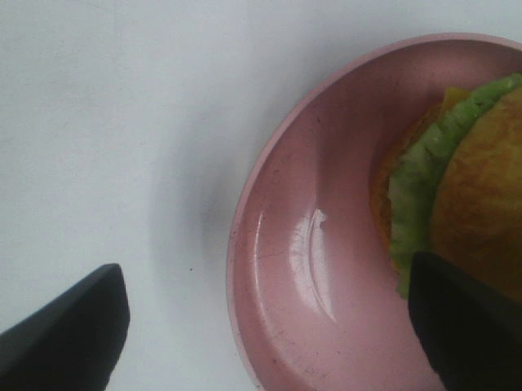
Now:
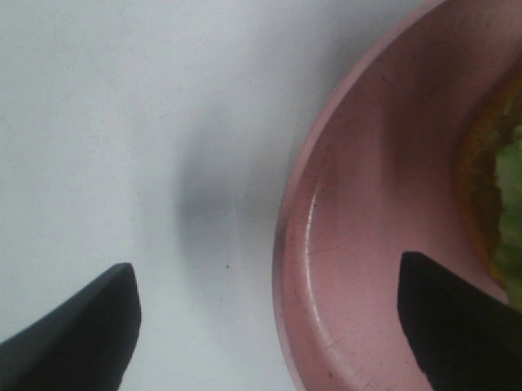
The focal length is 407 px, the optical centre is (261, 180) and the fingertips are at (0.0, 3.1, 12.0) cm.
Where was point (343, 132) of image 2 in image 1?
[287, 159]
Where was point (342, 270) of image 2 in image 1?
[285, 272]
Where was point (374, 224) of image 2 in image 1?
[311, 234]
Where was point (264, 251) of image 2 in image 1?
[222, 256]
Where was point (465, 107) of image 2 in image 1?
[380, 143]
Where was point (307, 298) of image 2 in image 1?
[255, 295]
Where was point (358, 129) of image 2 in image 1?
[297, 158]
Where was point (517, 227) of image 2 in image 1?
[400, 227]
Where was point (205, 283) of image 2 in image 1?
[172, 284]
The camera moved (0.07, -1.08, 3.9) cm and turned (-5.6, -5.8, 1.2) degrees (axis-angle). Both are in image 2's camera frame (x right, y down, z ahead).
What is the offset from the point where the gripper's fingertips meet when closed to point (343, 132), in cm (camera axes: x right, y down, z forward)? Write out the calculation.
Match in image 1: (287, 159)
Lens distortion: small
Corrected for the turn = (287, 159) rotated by (5.6, 5.8, -1.2) degrees = (328, 117)
Disparity in x = 328 - 343 = -15 px
Pixels from centre = 328 - 261 = 67 px
Depth = (focal length * move right - pixels from centre * move ahead) / disparity = (407 * 0.07 - 67 * 3.9) / (-15) = (28.49 - 261.3) / (-15) = -232.81 / (-15) = 15.5 cm
Right of the camera = (x - centre x) * depth / focal length = (343 - 261) * 15.5 / 407 = 3.1 cm
Down from the camera = (y - centre y) * depth / focal length = (132 - 180) * 15.5 / 407 = -1.8 cm
From the fingertips = (right, down, depth) - fingertips = (3.1, -1.8, 15.5) - (0.0, 3.1, 12.0) = (3.1, -4.9, 3.5) cm
Would the fingertips close on that exact spot? no
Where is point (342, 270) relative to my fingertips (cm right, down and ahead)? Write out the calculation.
Match in image 1: (285, 272)
Lens distortion: small
Corrected for the turn = (285, 272) rotated by (5.6, 5.8, -1.2) degrees = (328, 231)
Disparity in y = 231 - 270 = -39 px
Pixels from centre = 231 - 180 = 51 px
Depth = (focal length * move down - pixels from centre * move ahead) / disparity = (407 * (-1.08) - 51 * 3.9) / (-39) = (-439.56 - 198.9) / (-39) = -638.46 / (-39) = 16.4 cm
Right of the camera = (x - centre x) * depth / focal length = (342 - 261) * 16.4 / 407 = 3.3 cm
Down from the camera = (y - centre y) * depth / focal length = (270 - 180) * 16.4 / 407 = 3.6 cm
From the fingertips = (right, down, depth) - fingertips = (3.3, 3.6, 16.4) - (0.0, 3.1, 12.0) = (3.3, 0.5, 4.4) cm
Would the fingertips close on that exact spot? no
